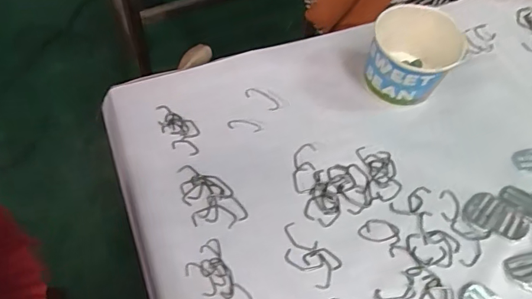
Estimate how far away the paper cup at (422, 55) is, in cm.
51.2
